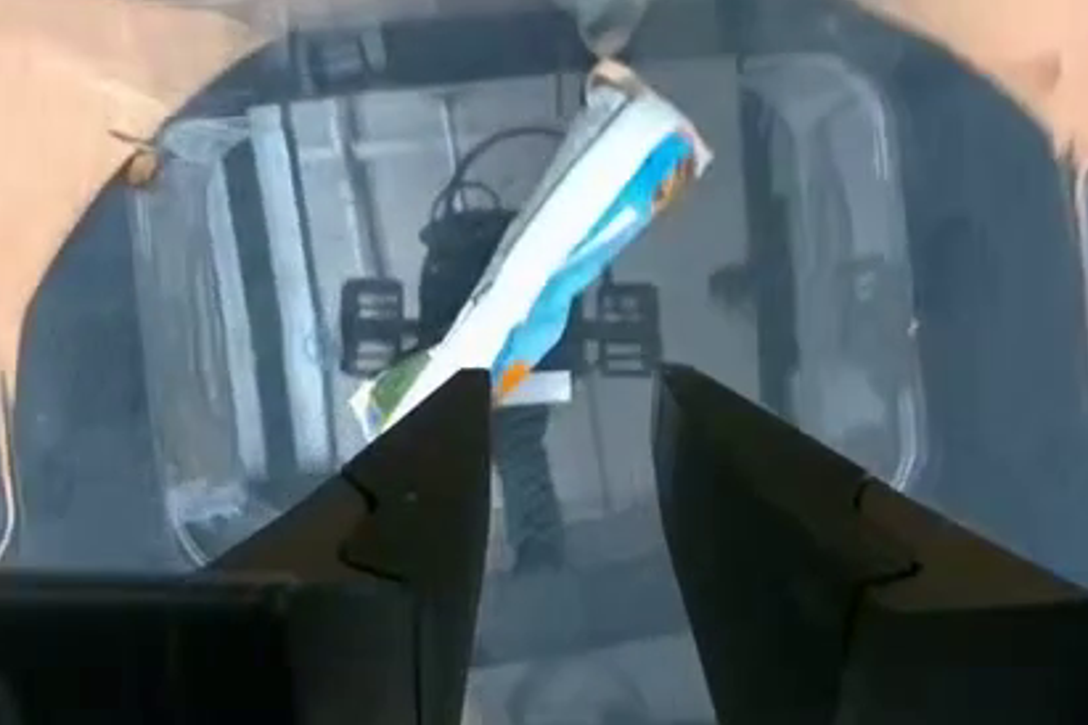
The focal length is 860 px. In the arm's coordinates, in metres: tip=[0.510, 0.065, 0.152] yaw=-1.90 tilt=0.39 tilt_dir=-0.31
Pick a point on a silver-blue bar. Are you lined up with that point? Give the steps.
Silver-blue bar: pixel (538, 255)
Where the gripper would land: (513, 355)
Offset right in the picture ≈ 0.007 m
Offset up in the picture ≈ 0.026 m
Picture right, in the arm's axes = (cos(yaw), sin(yaw)) = (cos(-1.90), sin(-1.90)) = (-0.323, -0.946)
Picture up, in the arm's axes = (-sin(yaw), cos(yaw)) = (0.946, -0.323)
Move = offset right · picture right + offset up · picture up = 0.007 · (-0.323, -0.946) + 0.026 · (0.946, -0.323) = (0.022, -0.015) m
Target = tip + move = (0.510, 0.065) + (0.022, -0.015) = (0.532, 0.050) m
Distance to move = √(0.022² + (-0.015)²) = 0.027 m
Lined up (within 0.02 m)? 0.027 ≥ 0.02, so no
